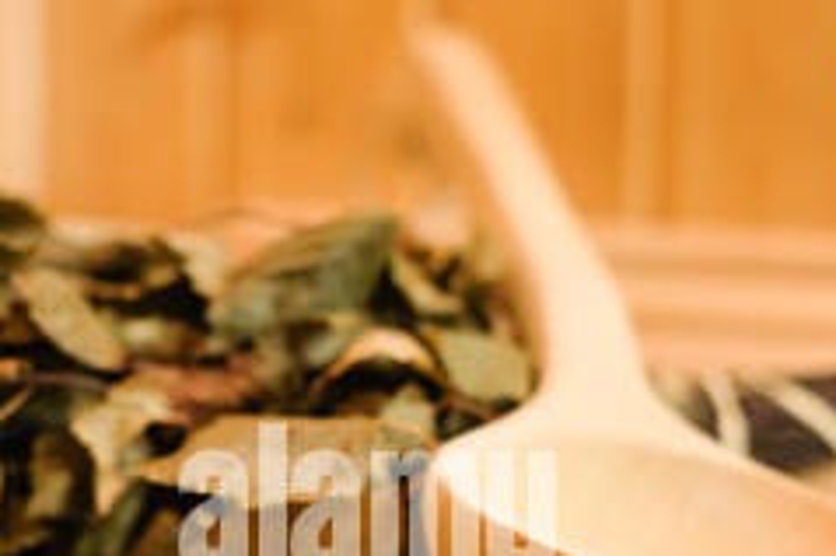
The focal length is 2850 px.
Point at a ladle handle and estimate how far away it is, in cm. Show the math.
Position in the image: (536, 236)
Endpoints: (435, 26), (627, 424)
Apparent size = √((627 − 435)² + (424 − 26)²) = 442 px
Physical size ≈ 13.1 cm
Depth = focal length × physical size / apparent size = 2850 × 13.1 / 442 = 84.5 cm
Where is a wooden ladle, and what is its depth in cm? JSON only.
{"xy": [641, 498], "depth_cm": 73.2}
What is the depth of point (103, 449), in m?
0.720
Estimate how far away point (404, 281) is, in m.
0.801
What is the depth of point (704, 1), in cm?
106.4
